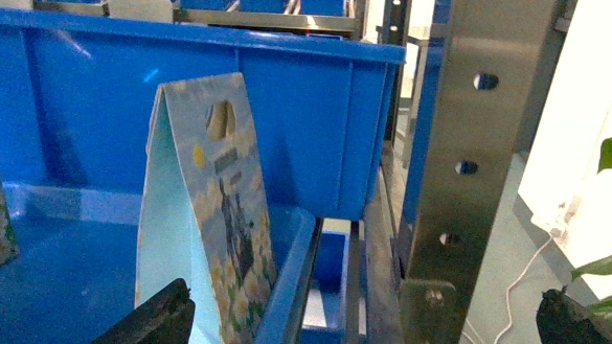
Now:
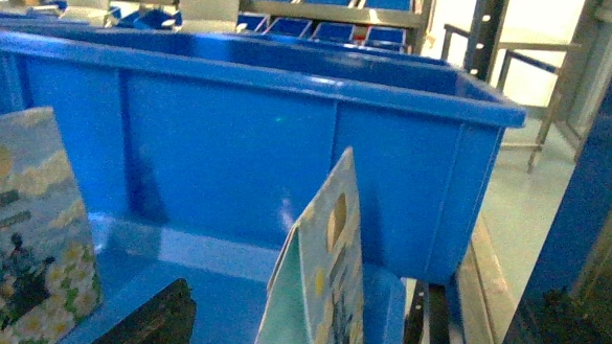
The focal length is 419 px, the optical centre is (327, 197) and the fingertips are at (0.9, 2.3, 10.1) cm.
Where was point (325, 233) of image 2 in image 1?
[207, 121]
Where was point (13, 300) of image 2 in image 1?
out of view
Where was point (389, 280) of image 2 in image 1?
[301, 213]
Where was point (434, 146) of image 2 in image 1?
[330, 87]
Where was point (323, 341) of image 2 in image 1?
[207, 211]
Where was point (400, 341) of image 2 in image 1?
[303, 257]
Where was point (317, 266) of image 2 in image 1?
[193, 138]
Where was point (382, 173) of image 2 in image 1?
[286, 115]
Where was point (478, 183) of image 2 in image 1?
[374, 118]
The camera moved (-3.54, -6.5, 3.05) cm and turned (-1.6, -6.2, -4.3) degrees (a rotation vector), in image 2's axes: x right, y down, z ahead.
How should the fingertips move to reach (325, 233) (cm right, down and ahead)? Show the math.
In image 1: (207, 121)
Lens distortion: small
With the camera's turn undone = (207, 121) rotated by (1.6, 6.2, 4.3) degrees = (260, 104)
Parallax in y = 104 − 233 = -129 px
Pixels from centre = 104 − 197 = -93 px
Depth = (focal length × move down − pixels from centre × move ahead) / parallax = (419 × (-6.5) − (-93) × 3.05) / (-129) = (-2723.5 − (-283.65)) / (-129) = -2439.85 / (-129) = 18.9 cm
Right of the camera = (x − centre x) × depth / focal length = (325 − 327) × 18.9 / 419 = -0.1 cm
Down from the camera = (y − centre y) × depth / focal length = (233 − 197) × 18.9 / 419 = 1.6 cm
From the fingertips = (right, down, depth) − fingertips = (-0.1, 1.6, 18.9) − (0.9, 2.3, 10.1) = (-1.0, -0.7, 8.8) cm
Would the fingertips close on that exact spot? no
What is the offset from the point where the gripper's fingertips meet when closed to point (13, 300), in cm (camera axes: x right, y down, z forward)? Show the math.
In image 1: out of view, so can't triangulate
Depth by eye ≈ 25.2 cm
Right of the camera ≈ -19.1 cm
Down from the camera ≈ 6.3 cm
From the fingertips = (right, down, depth) − fingertips = (-19.1, 6.3, 25.2) − (0.9, 2.3, 10.1) = (-20.0, 4.0, 15.1) cm
Would the fingertips close on that exact spot? no
